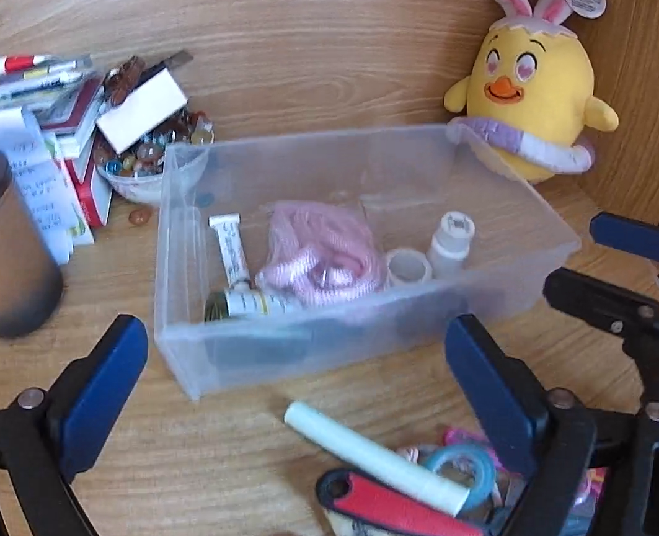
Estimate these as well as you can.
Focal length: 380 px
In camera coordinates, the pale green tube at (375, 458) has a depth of 17.3 centimeters.
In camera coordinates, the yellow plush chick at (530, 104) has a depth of 30.4 centimeters.
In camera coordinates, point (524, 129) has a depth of 31.2 centimeters.
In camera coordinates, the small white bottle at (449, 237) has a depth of 25.2 centimeters.
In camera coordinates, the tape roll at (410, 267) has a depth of 26.2 centimeters.
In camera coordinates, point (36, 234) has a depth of 20.8 centimeters.
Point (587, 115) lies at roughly 28.8 centimeters from the camera.
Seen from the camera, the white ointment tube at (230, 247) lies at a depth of 27.9 centimeters.
